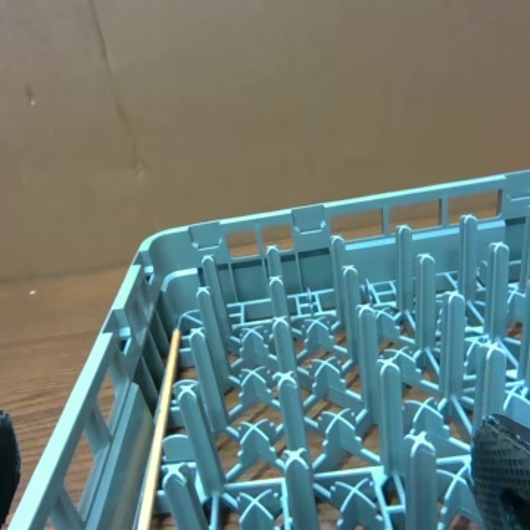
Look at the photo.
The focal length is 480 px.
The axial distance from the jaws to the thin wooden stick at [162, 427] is 175 mm.
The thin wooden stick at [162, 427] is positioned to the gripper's left.
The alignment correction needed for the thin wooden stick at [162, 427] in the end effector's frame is 56 mm to the left and 164 mm down.
